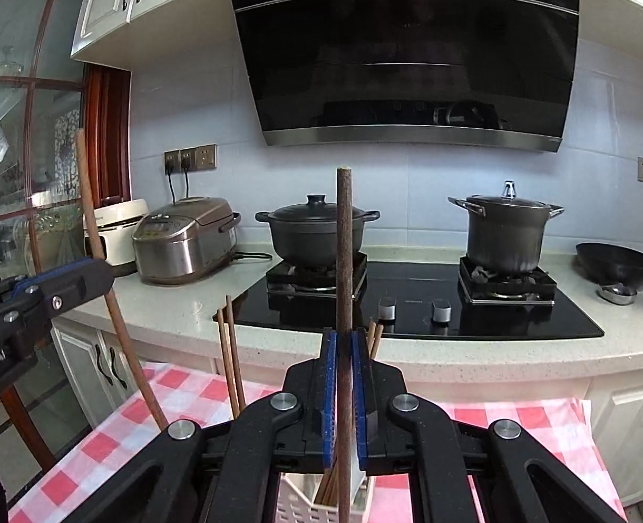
camera range to the pink checked cloth near (x=93, y=447) ... 37.3 cm
farther one between the spot at (x=581, y=431) and the spot at (x=222, y=89) ... the spot at (x=222, y=89)
depth reading for the spot at (x=279, y=9) ... 64.1 cm
